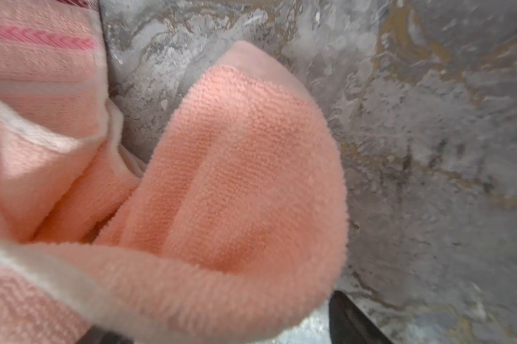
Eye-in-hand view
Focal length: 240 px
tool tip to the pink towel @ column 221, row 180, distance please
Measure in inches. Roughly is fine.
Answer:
2
